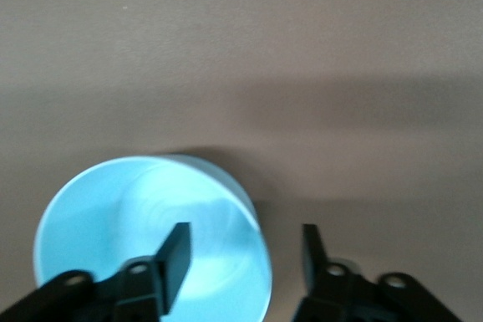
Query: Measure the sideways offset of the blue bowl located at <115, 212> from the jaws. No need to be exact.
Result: 8 cm left
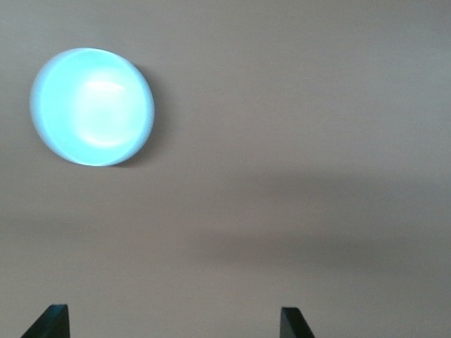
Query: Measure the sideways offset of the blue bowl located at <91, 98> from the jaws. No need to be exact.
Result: 11 cm left
